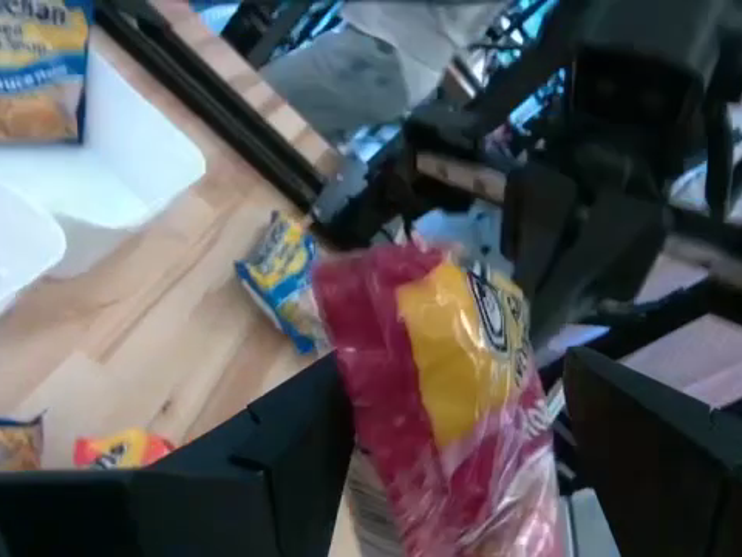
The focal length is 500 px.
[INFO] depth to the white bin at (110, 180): 17.1 inches
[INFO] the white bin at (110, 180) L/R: Left
